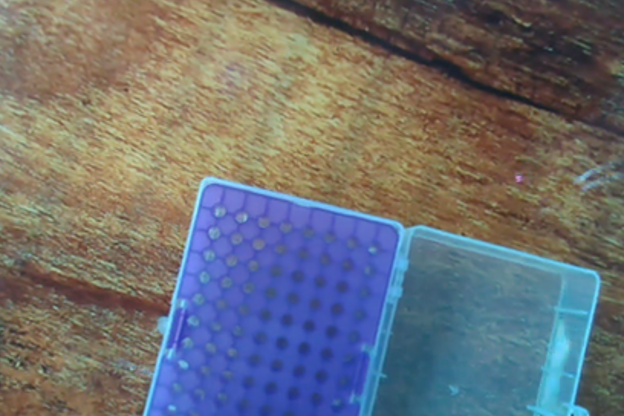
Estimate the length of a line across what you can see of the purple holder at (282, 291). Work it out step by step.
True size: about 7.8 cm
Edge pixels: (172, 312), (368, 361)
Apparent size = sqrt((368 - 172)^2 + (361 - 312)^2) = 202 px
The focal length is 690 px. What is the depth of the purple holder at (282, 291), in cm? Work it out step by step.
Distance = focal length * true size / apparent size = 690 * 7.8 / 202 = 26.6 cm
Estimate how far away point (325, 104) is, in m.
0.319
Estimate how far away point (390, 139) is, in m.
0.318
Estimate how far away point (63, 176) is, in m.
0.319
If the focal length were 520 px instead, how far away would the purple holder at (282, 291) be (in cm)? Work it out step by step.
Distance = focal length * true size / apparent size = 520 * 7.8 / 202 = 20.1 cm
